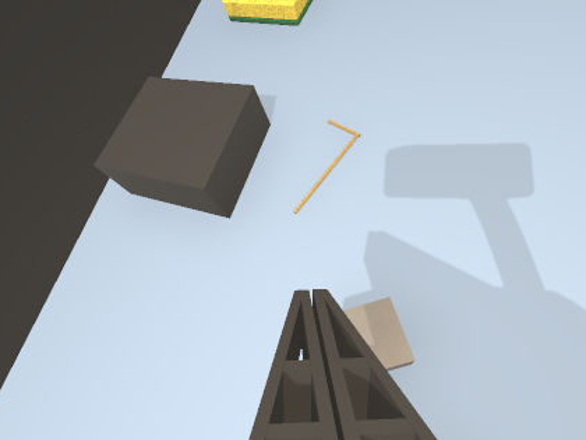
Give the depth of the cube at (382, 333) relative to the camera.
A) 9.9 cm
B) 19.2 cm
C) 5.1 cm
B
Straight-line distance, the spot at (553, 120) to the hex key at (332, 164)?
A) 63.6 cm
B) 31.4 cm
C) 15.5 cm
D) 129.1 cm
C
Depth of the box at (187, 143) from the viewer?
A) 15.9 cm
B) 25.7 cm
B
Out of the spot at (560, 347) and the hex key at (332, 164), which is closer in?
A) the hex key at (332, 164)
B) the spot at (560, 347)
B
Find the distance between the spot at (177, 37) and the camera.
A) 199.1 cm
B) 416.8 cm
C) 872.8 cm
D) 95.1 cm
A
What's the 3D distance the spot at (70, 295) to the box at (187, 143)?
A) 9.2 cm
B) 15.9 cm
B
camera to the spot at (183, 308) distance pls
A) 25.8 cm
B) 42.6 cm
A
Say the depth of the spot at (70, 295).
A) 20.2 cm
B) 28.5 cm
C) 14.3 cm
B
